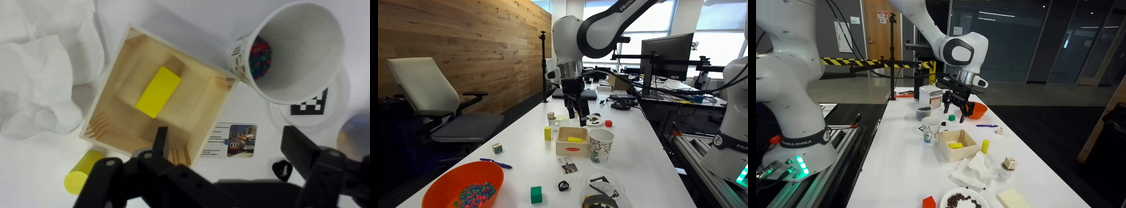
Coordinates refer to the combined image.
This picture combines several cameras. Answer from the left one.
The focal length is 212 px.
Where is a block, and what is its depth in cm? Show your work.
Pixel: (158, 92)
Endpoints: (144, 112), (172, 72)
Apparent span = √((172 - 144)² + (112 - 72)²) = 49 px
Physical span ≈ 6.1 cm
Depth = focal length × physical span / apparent span = 212 × 6.1 / 49 = 26.4 cm
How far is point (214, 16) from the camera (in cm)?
27.2
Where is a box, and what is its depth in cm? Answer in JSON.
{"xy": [212, 116], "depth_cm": 25.2}
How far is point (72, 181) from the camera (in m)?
0.234
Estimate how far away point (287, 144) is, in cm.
15.1
